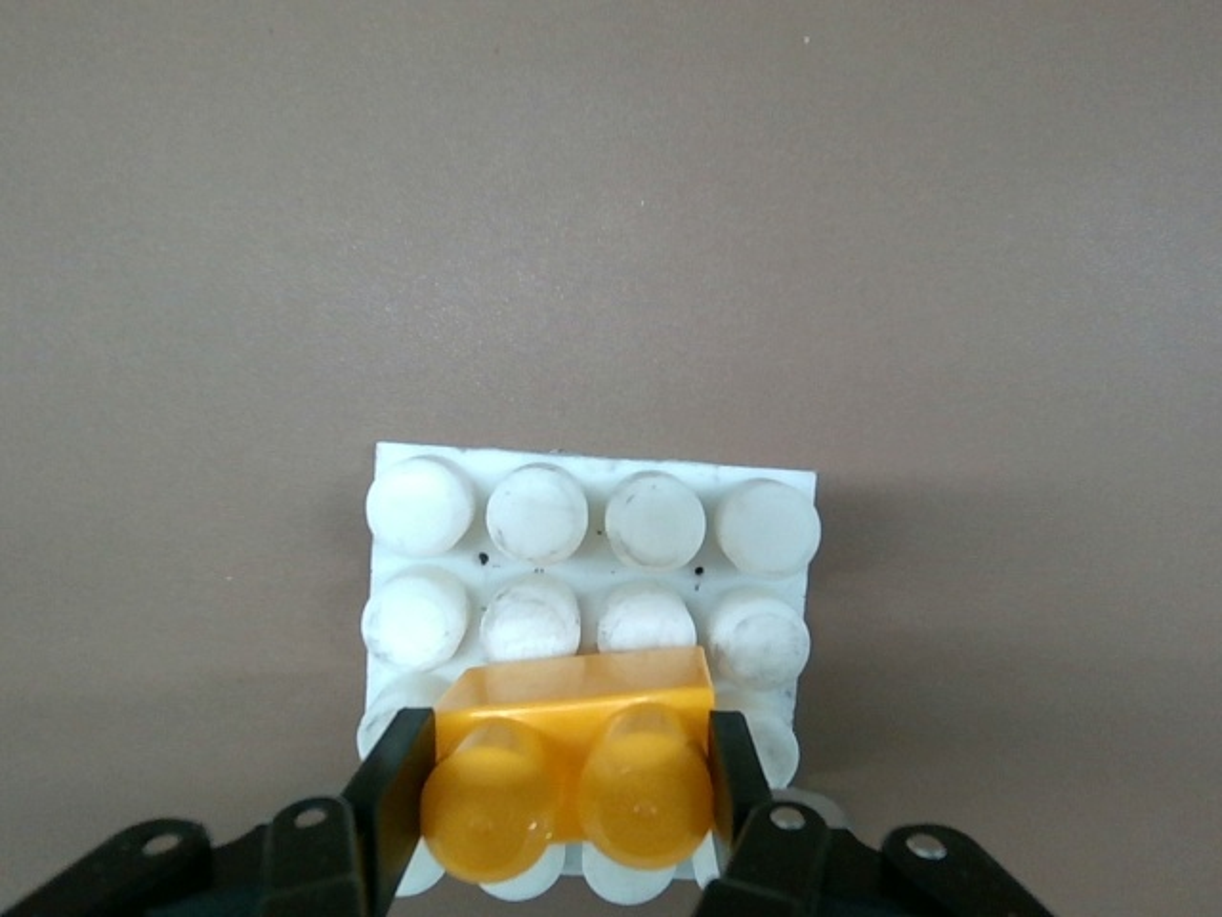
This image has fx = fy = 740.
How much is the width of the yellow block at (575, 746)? 0.053m
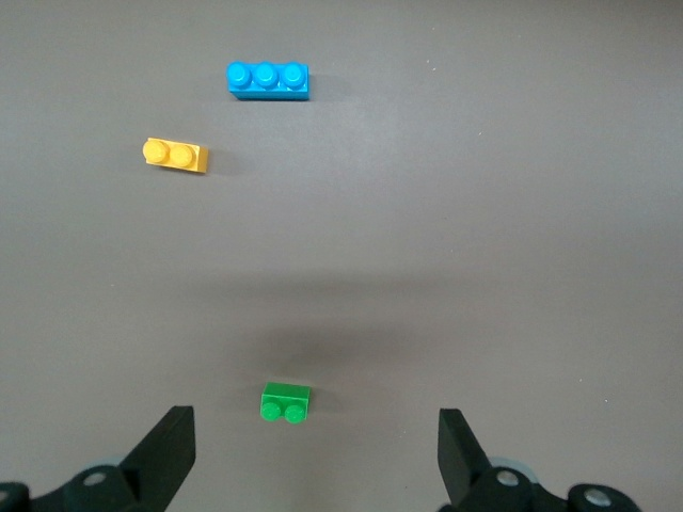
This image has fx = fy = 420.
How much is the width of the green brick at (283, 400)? 0.044m
